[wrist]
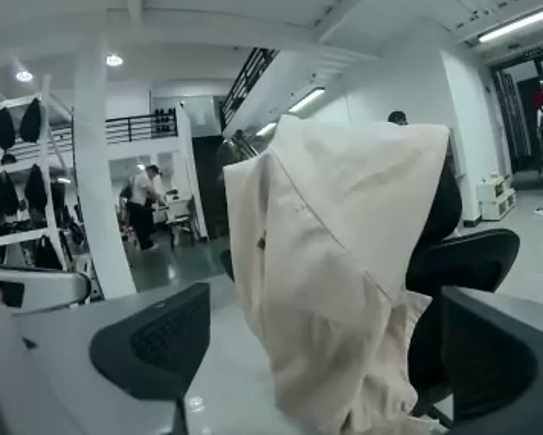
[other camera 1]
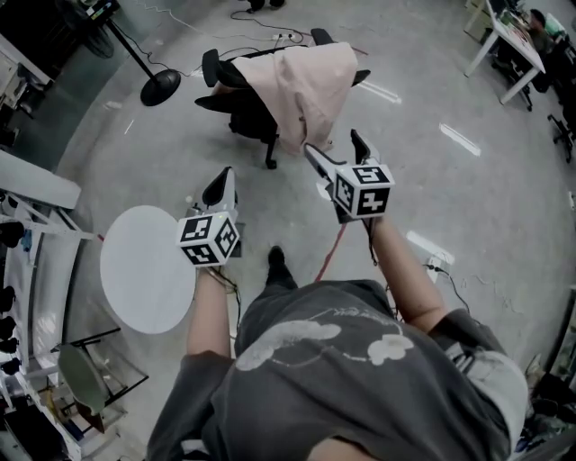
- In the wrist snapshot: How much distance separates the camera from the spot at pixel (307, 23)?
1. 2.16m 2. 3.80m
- 1
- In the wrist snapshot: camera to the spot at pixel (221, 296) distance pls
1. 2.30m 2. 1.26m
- 1
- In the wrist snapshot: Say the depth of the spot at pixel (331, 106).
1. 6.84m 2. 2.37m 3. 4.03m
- 3
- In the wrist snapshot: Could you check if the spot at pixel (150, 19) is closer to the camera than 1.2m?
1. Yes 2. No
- 2
